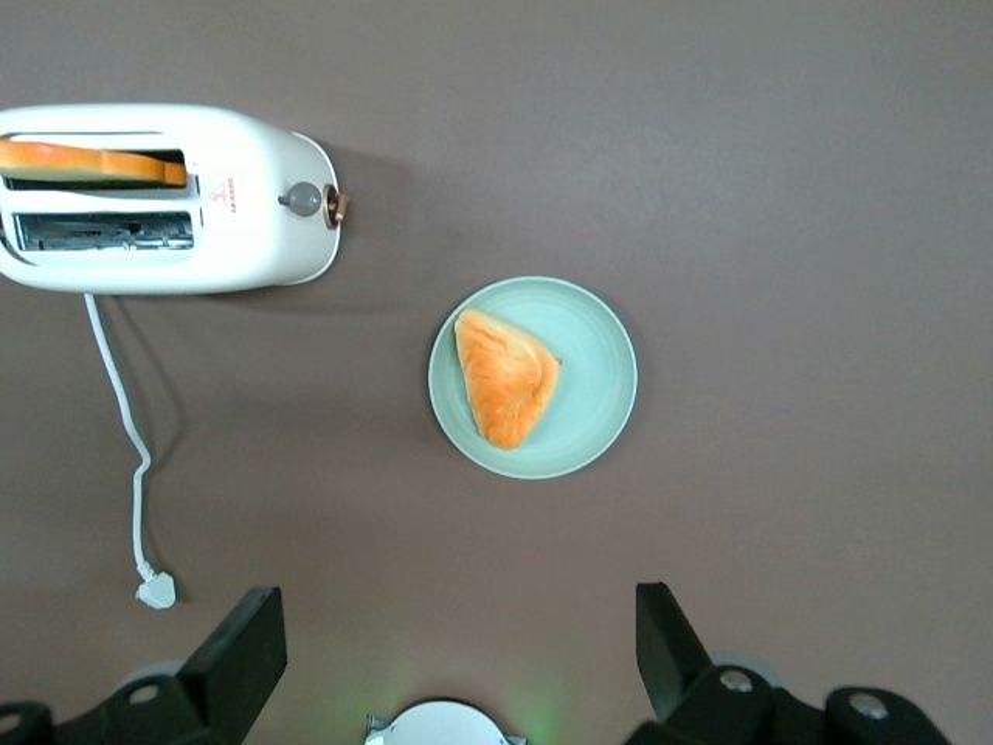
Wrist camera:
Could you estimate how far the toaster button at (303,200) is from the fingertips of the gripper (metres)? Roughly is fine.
About 0.35 m from the toaster button at (303,200).
